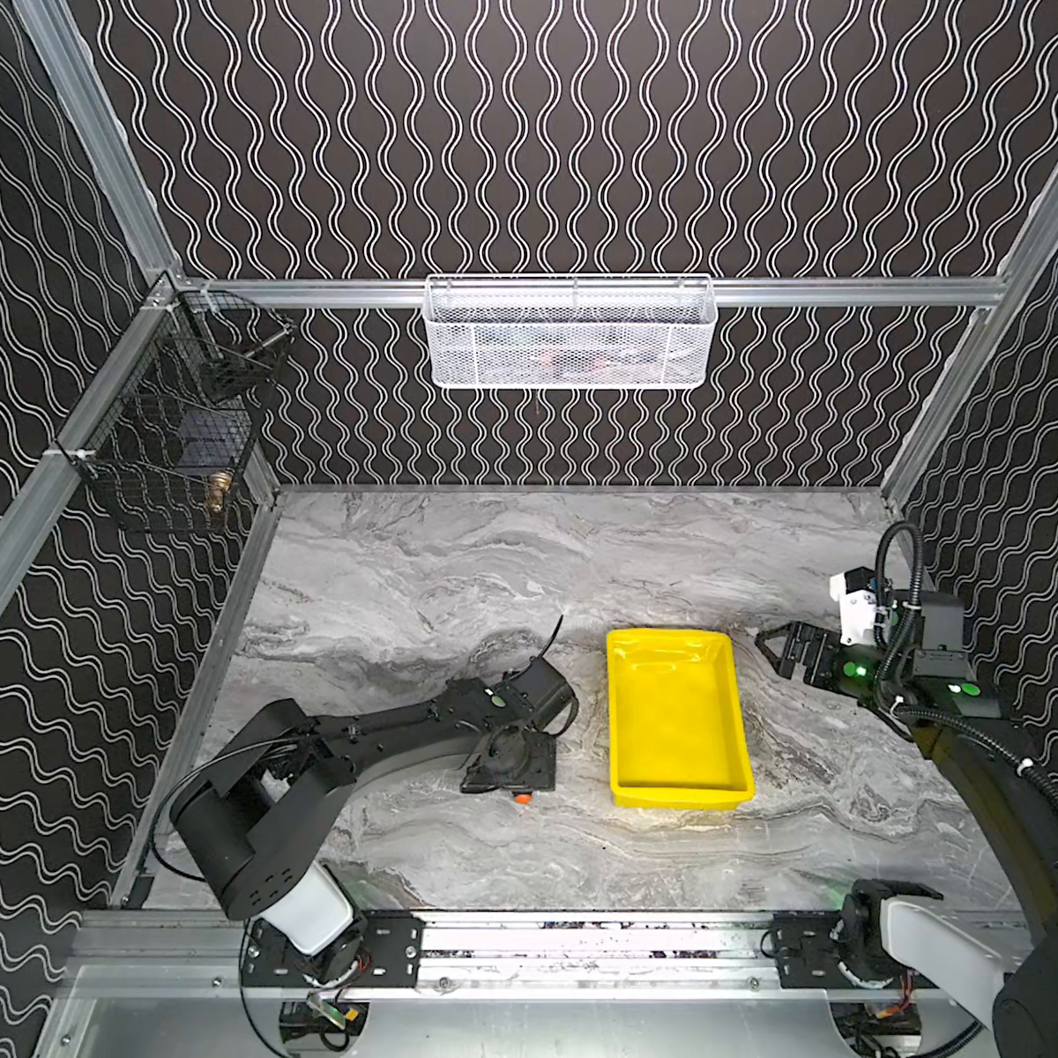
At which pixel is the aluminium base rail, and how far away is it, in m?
(515, 967), 0.751 m
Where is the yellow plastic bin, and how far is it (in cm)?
(681, 735), 90.5 cm
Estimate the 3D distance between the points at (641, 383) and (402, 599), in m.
0.507
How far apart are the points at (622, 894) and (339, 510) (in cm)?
79.3
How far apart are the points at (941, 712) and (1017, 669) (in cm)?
49.6
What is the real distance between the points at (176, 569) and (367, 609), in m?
0.281
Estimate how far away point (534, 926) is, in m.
0.790
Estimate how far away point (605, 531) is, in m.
1.169
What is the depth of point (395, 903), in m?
0.799
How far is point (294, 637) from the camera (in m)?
1.029
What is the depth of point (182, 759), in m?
0.948
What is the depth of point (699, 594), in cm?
109.6
